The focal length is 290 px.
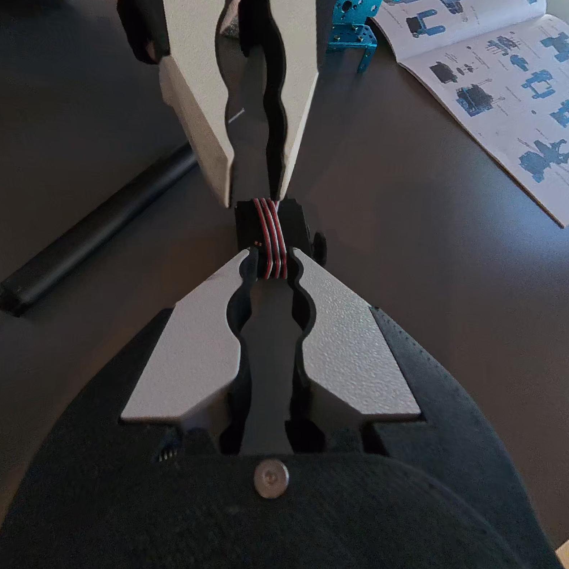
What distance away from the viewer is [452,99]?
0.272 meters

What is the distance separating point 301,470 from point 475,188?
265mm

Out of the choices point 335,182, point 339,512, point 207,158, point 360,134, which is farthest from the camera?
point 360,134

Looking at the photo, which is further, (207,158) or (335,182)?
(335,182)

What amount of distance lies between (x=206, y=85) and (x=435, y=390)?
0.135 meters

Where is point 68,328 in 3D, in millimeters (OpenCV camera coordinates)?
(-109, 22, 145)

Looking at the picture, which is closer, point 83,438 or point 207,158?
point 83,438

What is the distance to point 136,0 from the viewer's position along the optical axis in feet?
0.326

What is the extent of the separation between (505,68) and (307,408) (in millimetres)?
418

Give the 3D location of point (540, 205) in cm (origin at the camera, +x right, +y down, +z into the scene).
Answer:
(21.3, -6.7, 24.6)

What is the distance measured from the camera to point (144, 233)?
17.0 cm

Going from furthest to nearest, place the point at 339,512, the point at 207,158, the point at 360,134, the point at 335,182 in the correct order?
the point at 360,134 → the point at 335,182 → the point at 207,158 → the point at 339,512

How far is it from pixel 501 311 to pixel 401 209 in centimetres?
9.6

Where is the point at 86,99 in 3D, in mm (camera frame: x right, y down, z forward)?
(-138, -129, 194)

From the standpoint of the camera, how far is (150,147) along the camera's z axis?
7.52 inches

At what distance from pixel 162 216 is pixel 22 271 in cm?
7.4

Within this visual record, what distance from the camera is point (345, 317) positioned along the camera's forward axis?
92 millimetres

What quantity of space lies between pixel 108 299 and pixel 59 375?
0.041 meters

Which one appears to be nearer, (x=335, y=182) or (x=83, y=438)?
(x=83, y=438)

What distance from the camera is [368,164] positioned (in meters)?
0.225

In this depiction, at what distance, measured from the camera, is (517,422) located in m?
0.176

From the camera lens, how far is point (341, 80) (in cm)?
25.4

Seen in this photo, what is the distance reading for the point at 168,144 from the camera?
0.640 feet
